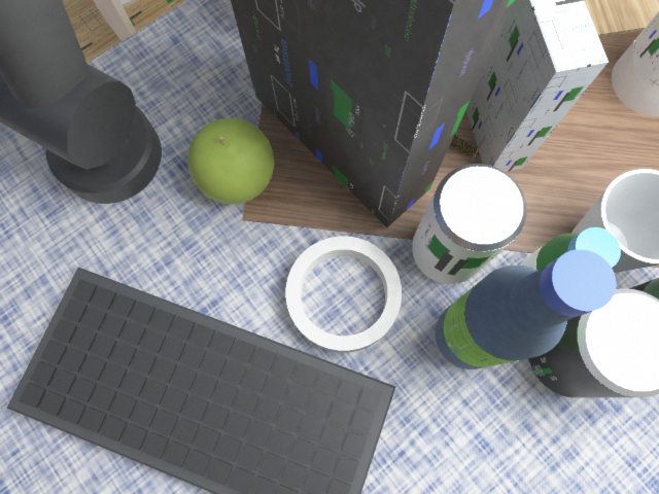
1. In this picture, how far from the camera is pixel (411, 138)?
33.4 cm.
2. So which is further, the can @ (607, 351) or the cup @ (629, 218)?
The cup.
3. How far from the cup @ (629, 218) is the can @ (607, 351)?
16.9 cm.
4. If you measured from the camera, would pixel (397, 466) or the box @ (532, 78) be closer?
The box @ (532, 78).
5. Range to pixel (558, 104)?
40.1 cm.
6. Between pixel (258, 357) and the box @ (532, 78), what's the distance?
30.5 cm.
